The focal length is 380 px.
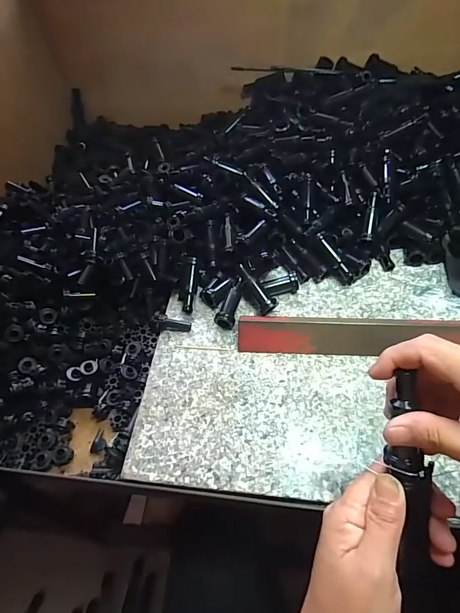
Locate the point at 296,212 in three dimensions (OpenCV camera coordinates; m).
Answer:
(0.093, -0.130, 0.521)

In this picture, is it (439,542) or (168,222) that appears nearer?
(439,542)

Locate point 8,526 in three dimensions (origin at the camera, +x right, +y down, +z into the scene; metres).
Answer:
(-0.589, 0.586, 1.005)

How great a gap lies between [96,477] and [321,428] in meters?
0.226

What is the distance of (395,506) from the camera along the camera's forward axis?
0.233m

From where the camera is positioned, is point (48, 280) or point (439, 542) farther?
point (48, 280)

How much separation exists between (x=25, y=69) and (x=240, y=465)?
640 mm

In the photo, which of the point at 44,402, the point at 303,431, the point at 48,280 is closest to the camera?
the point at 303,431

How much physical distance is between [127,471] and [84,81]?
66.2 cm

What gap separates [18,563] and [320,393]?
3.558 feet

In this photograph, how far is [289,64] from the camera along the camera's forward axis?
0.586 metres

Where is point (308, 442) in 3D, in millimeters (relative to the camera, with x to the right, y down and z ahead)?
(75, 131, 361)

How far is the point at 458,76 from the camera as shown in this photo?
58.0cm

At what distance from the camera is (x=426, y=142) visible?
0.527 m

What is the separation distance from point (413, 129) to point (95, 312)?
50.0 centimetres

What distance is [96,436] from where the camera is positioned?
0.402 m

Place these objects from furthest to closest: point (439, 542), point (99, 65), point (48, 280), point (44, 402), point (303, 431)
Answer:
point (99, 65) → point (48, 280) → point (44, 402) → point (303, 431) → point (439, 542)

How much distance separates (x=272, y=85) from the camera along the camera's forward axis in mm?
613

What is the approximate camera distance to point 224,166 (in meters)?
0.520

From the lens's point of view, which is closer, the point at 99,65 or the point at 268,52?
the point at 268,52

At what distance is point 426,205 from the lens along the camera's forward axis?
19.41 inches

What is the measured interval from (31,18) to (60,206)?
317 millimetres

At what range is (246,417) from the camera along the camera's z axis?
14.96 inches
